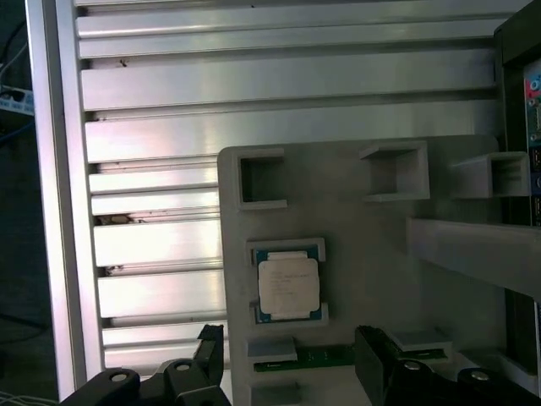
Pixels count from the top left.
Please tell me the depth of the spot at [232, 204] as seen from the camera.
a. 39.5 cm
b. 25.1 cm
b

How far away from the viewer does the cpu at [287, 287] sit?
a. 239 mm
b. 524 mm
a

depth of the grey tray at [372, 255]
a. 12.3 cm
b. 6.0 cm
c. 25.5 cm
c

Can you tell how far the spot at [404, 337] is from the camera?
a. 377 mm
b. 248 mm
b

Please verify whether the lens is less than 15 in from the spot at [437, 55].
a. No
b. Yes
b

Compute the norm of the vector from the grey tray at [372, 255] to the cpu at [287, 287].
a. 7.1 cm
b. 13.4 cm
a

